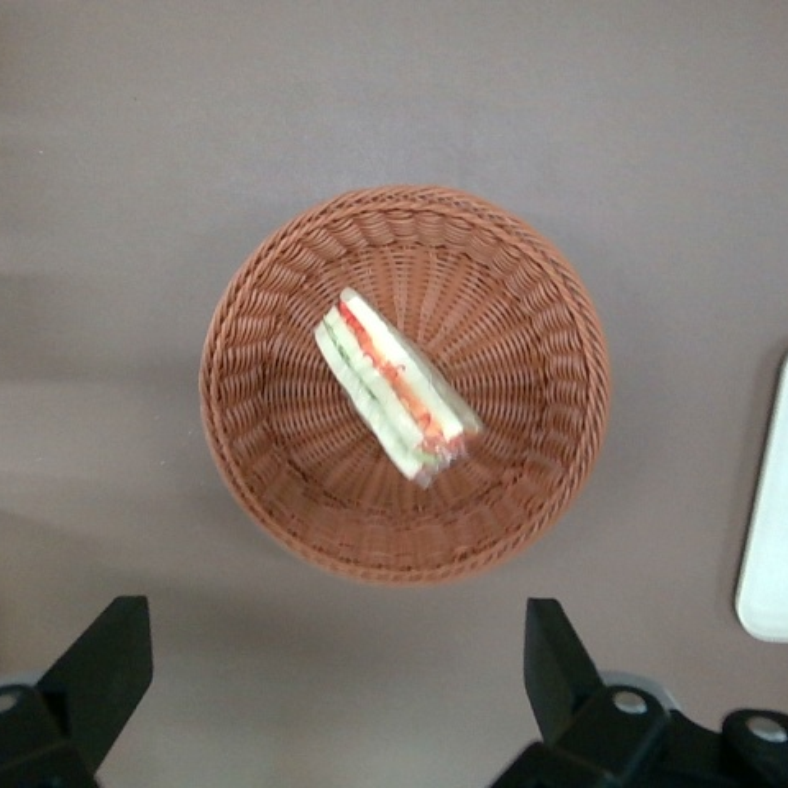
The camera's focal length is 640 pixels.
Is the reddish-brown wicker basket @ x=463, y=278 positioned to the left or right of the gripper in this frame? Right.
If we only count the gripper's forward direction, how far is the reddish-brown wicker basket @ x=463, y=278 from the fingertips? 33.4cm.
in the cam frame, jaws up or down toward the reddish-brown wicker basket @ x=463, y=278 Up.
